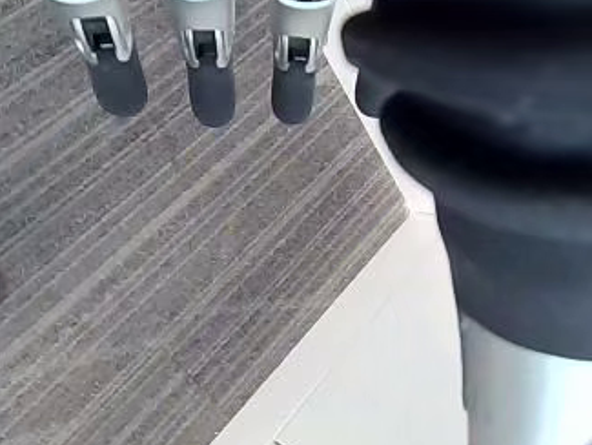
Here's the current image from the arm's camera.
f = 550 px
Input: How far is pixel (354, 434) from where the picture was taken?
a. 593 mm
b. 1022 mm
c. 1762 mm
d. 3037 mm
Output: a
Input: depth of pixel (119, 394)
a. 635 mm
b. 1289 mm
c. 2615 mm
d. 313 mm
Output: a
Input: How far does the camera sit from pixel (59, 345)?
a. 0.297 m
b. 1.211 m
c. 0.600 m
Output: c
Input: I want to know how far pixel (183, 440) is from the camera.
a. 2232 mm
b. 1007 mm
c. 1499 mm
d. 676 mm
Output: d
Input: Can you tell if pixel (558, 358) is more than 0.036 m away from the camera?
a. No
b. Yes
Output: b
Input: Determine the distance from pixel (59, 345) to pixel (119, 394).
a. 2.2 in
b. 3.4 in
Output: b
